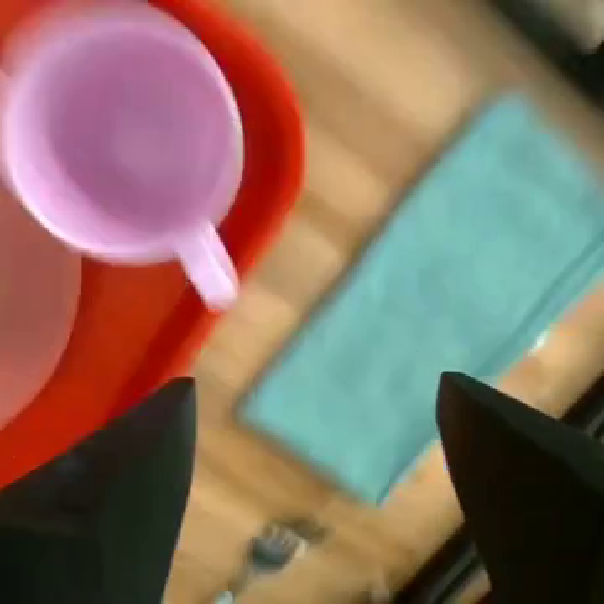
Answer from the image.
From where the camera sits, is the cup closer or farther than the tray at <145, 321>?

closer

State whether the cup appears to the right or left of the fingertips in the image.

left

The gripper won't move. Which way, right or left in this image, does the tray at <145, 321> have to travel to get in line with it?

right

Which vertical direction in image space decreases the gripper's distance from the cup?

up

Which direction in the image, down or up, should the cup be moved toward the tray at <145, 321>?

down

